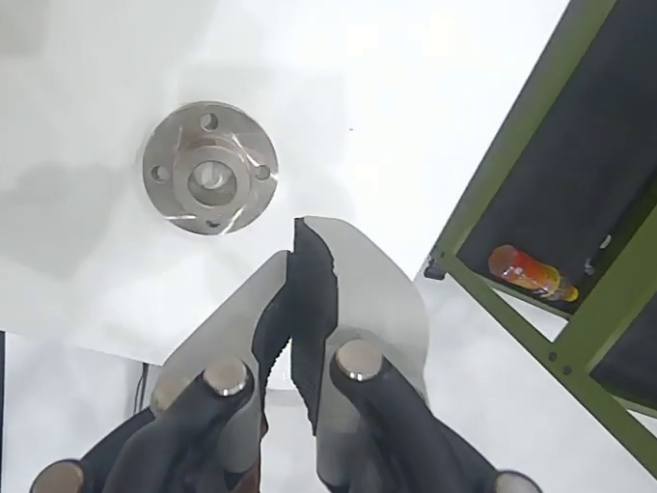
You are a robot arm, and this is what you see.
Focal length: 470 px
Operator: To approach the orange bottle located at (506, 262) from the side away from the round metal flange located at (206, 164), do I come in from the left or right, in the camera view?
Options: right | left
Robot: right
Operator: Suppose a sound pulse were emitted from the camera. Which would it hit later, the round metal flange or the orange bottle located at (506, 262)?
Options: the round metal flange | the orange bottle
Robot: the orange bottle
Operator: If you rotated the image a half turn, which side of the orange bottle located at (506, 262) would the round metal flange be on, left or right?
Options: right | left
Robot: right
